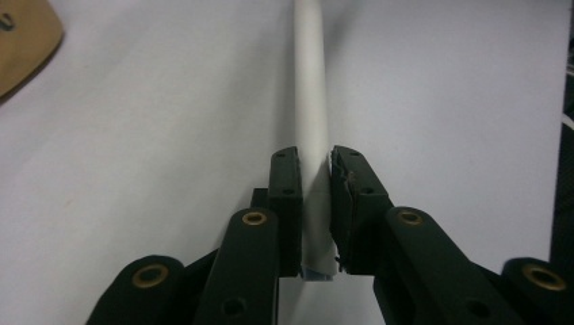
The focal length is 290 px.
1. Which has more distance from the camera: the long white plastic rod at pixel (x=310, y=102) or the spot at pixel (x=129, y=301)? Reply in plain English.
Between the spot at pixel (x=129, y=301) and the long white plastic rod at pixel (x=310, y=102), the more distant from the lens is the long white plastic rod at pixel (x=310, y=102).
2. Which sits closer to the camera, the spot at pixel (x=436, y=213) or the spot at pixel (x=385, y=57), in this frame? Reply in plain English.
Measured from the camera, the closer of the spot at pixel (x=436, y=213) and the spot at pixel (x=385, y=57) is the spot at pixel (x=436, y=213).
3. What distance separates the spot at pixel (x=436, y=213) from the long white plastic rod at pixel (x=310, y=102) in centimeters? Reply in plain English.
The long white plastic rod at pixel (x=310, y=102) lies at a distance from the spot at pixel (x=436, y=213) of about 7.6 centimeters.
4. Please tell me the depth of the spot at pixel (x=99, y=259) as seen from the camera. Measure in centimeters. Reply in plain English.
The camera is separated from the spot at pixel (x=99, y=259) by 11.5 centimeters.
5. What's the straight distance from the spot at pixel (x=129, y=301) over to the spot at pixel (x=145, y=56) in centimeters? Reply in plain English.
In the real scene, the spot at pixel (x=129, y=301) and the spot at pixel (x=145, y=56) are separated by 14.3 centimeters, point to point.
